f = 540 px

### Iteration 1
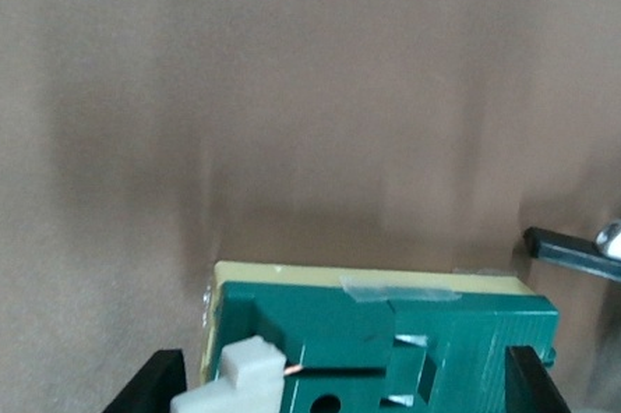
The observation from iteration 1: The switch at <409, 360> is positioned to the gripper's right.

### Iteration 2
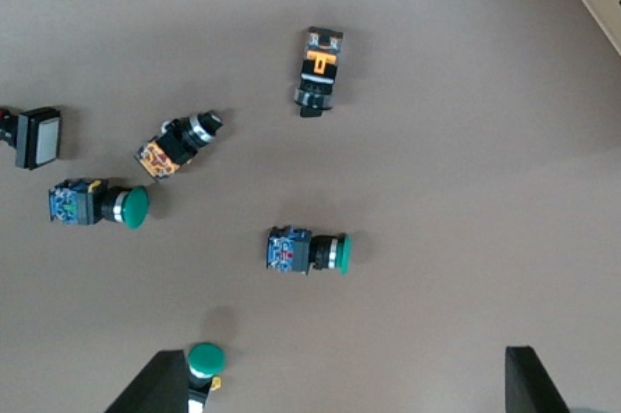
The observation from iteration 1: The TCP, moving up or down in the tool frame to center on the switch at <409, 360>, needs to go 0.6 cm down.
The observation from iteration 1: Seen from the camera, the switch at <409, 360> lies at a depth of 17.4 cm.
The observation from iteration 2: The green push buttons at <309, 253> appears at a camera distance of 51.9 cm.
